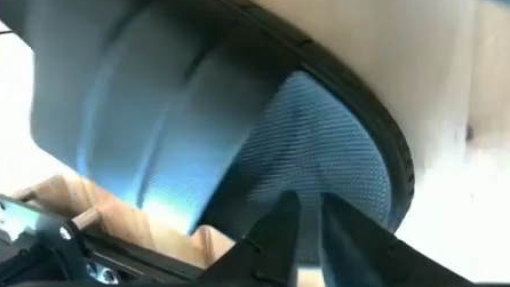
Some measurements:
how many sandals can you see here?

There is one sandal in view.

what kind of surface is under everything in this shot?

It's a light, wood-look surface, with parts washed out by glare.

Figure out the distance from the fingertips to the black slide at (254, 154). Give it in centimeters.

4.2cm

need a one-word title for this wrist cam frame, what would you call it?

Footwear

